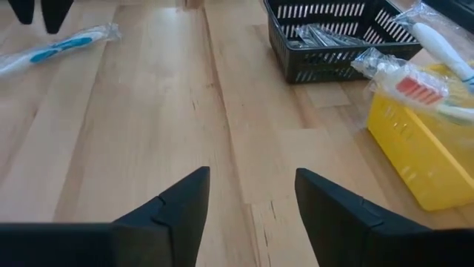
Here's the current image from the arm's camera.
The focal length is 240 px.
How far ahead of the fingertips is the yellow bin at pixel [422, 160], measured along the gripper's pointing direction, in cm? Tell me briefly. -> Looks like 5.3 cm.
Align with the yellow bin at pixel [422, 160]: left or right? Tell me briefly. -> Right, I think.
